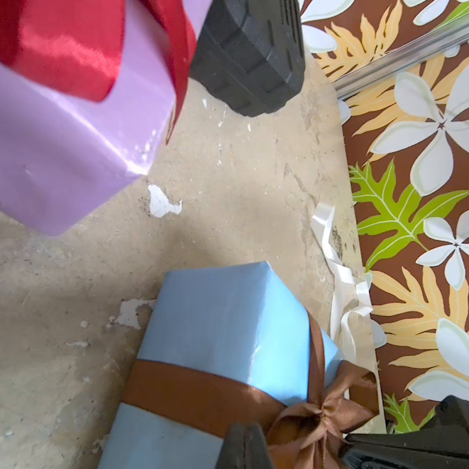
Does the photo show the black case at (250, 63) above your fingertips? yes
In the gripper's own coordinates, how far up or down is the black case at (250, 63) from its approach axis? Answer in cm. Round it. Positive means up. 11
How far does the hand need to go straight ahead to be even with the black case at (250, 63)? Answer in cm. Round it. 21
